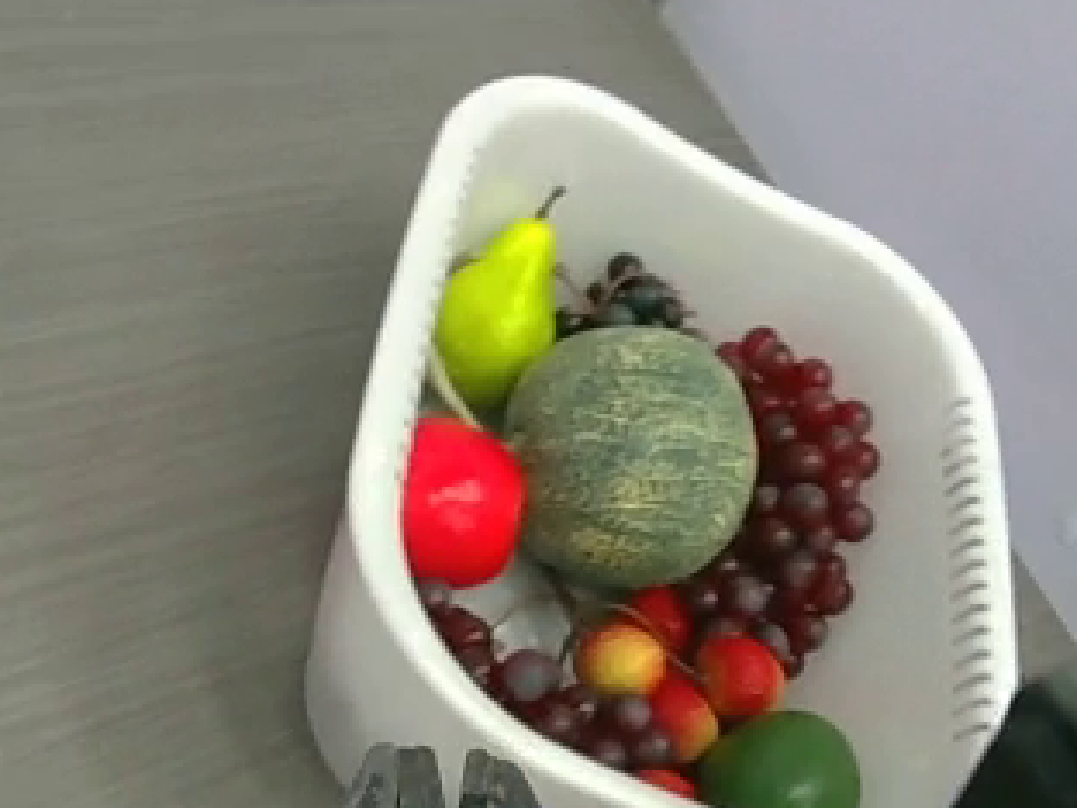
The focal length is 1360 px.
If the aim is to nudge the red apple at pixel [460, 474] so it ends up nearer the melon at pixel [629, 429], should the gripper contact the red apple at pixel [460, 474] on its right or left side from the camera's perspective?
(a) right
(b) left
b

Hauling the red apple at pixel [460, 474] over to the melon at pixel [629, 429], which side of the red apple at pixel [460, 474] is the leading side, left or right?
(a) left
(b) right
b

